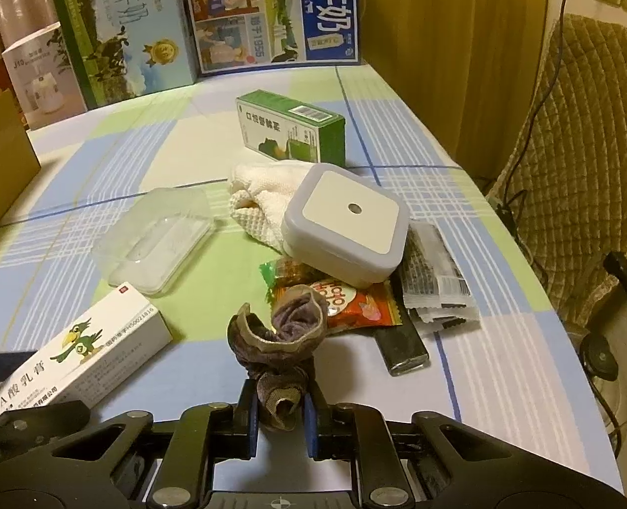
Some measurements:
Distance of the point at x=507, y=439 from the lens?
~0.151m.
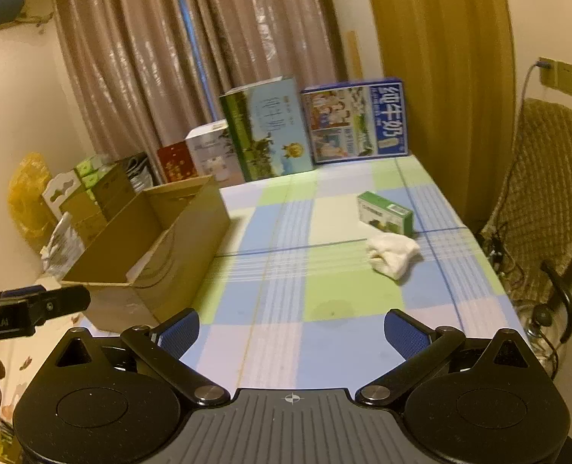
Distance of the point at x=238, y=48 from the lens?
~1.376m.
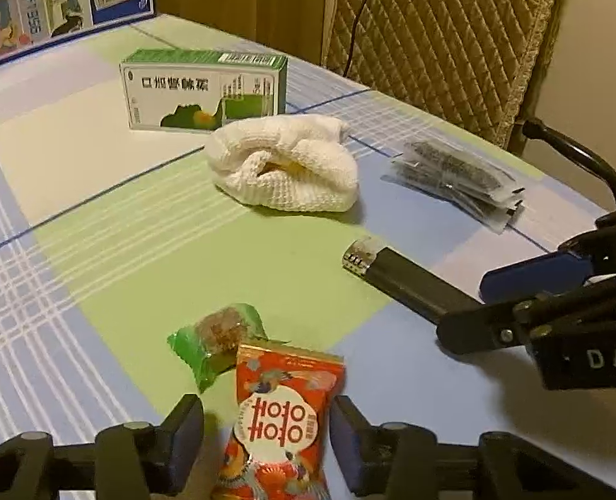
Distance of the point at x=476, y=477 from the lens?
~0.086m.
